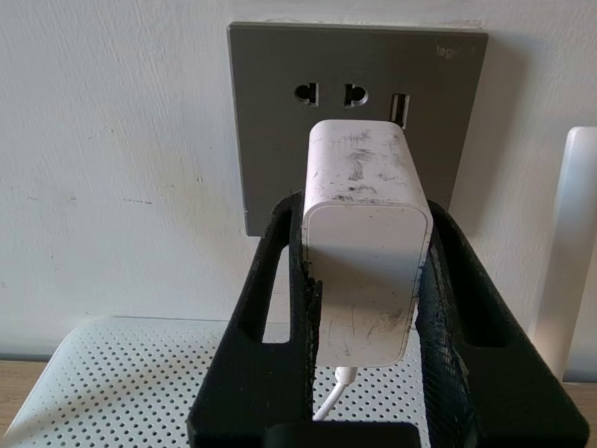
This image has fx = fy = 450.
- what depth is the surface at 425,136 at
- The surface at 425,136 lies at roughly 17.6 cm from the camera.
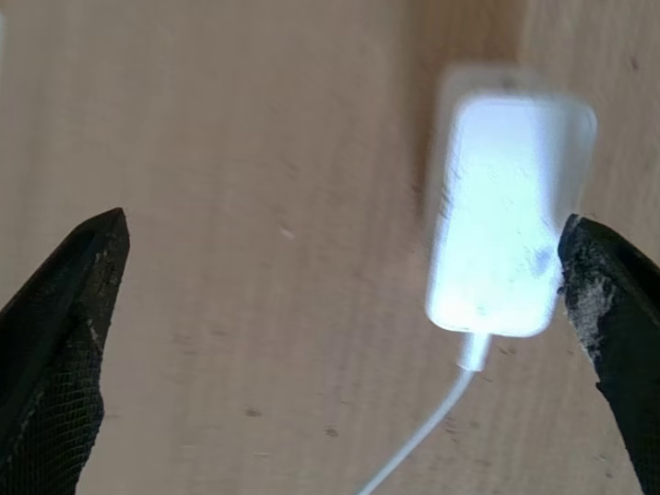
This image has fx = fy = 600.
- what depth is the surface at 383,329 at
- The surface at 383,329 lies at roughly 21.5 cm from the camera.
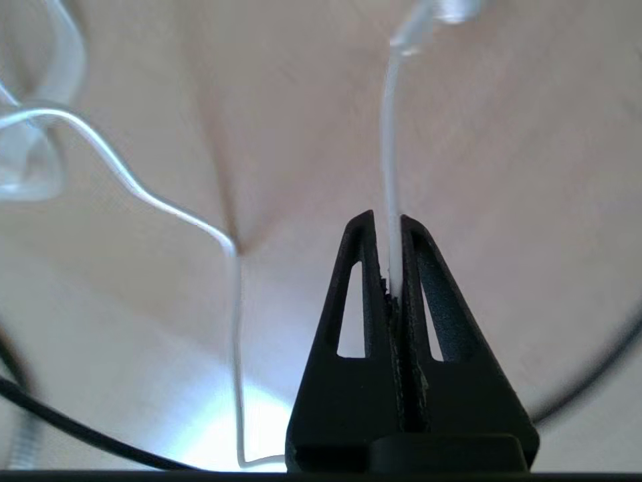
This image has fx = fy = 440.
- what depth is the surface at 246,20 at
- The surface at 246,20 lies at roughly 14.5 cm from the camera.
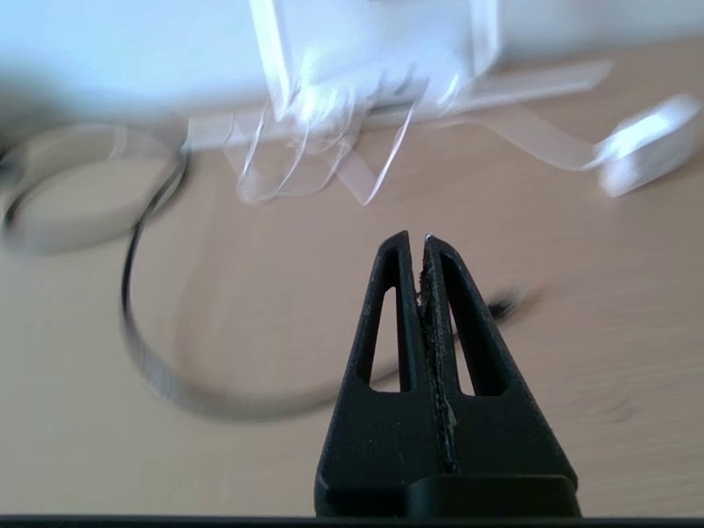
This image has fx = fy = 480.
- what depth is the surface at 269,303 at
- The surface at 269,303 lies at roughly 36.6 cm from the camera.
